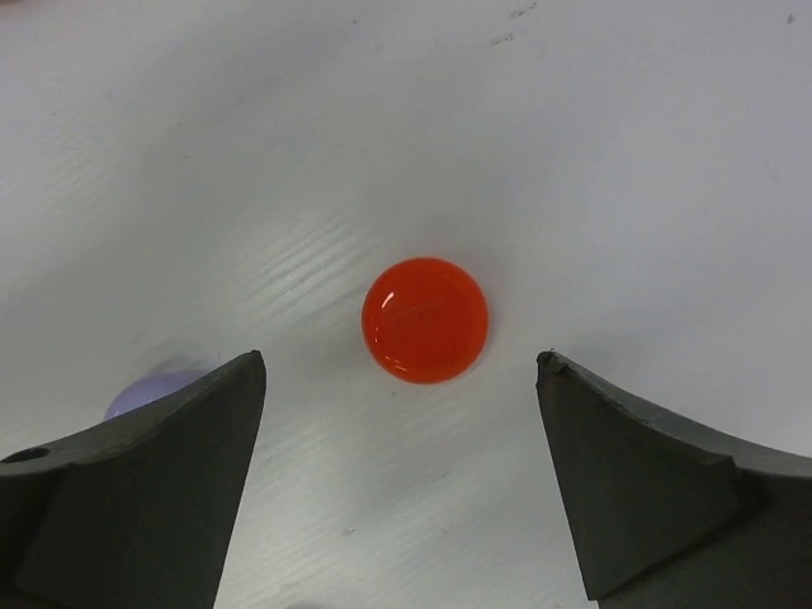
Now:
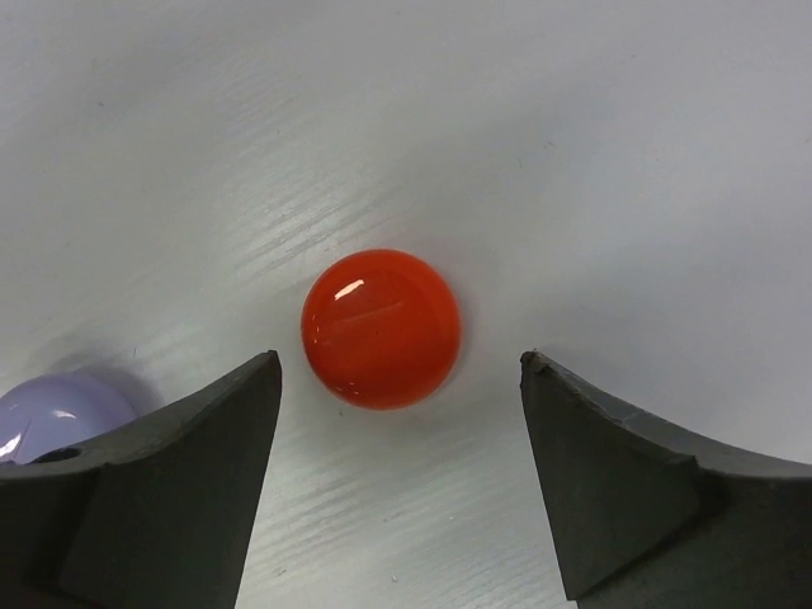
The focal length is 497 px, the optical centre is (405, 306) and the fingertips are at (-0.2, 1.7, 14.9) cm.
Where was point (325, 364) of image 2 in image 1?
[383, 350]
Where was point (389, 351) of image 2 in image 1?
[434, 336]
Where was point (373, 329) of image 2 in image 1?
[421, 319]
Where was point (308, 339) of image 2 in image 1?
[368, 331]
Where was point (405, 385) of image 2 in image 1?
[447, 362]
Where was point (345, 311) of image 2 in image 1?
[397, 307]
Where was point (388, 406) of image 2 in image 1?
[434, 381]
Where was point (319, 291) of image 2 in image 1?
[375, 291]
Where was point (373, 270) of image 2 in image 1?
[418, 273]
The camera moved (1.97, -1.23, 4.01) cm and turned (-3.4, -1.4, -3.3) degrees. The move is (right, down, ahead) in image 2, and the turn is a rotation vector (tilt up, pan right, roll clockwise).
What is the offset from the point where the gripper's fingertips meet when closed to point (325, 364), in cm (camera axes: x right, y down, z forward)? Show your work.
Same point in image 1: (383, 350)
Lens distortion: small
With the camera's turn undone = (383, 350) rotated by (3.4, 1.4, 3.3) degrees = (394, 319)
Shift in x = 394 − 325 = 69 px
Pixels from centre = 394 − 405 = -11 px
Depth = (focal length × move right − pixels from centre × move ahead) / shift = (497 × 1.97 − (-11) × 4.01) / 69 = (979.09 − (-44.11)) / 69 = 1023.2 / 69 = 14.8 cm
Right of the camera = (x − centre x) × depth / focal length = (325 − 405) × 14.8 / 497 = -2.4 cm
Down from the camera = (y − centre y) × depth / focal length = (364 − 306) × 14.8 / 497 = 1.7 cm
From the fingertips = (right, down, depth) − fingertips = (-2.4, 1.7, 14.8) − (-0.2, 1.7, 14.9) = (-2.2, 0.0, -0.1) cm
Between the fingers? maybe
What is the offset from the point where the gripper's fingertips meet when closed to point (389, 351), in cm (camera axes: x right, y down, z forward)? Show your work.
Same point in image 1: (434, 336)
Lens distortion: small
With the camera's turn undone = (434, 336) rotated by (3.4, 1.4, 3.3) degrees = (445, 308)
Shift in x = 445 − 389 = 56 px
Pixels from centre = 445 − 405 = 40 px
Depth = (focal length × move right − pixels from centre × move ahead) / shift = (497 × 1.97 − 40 × 4.01) / 56 = (979.09 − 160.4) / 56 = 818.69 / 56 = 14.6 cm
Right of the camera = (x − centre x) × depth / focal length = (389 − 405) × 14.6 / 497 = -0.5 cm
Down from the camera = (y − centre y) × depth / focal length = (351 − 306) × 14.6 / 497 = 1.3 cm
From the fingertips = (right, down, depth) − fingertips = (-0.5, 1.3, 14.6) − (-0.2, 1.7, 14.9) = (-0.3, -0.4, -0.3) cm
Between the fingers? yes
